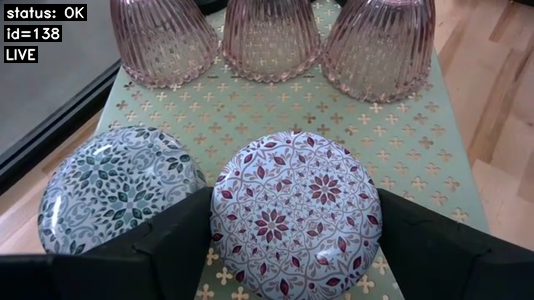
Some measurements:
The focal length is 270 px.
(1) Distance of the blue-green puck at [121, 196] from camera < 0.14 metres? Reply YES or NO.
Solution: YES.
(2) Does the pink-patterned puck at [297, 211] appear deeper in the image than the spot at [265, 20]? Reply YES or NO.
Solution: NO.
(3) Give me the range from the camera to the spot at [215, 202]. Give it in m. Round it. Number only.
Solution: 0.09
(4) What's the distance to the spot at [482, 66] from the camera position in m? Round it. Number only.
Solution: 0.34
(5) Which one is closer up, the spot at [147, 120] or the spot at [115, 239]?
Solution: spot at [115, 239]
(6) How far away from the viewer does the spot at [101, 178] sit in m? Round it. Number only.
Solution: 0.10
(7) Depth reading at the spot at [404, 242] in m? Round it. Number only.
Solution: 0.08
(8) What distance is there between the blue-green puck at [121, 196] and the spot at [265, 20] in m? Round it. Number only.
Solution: 0.12
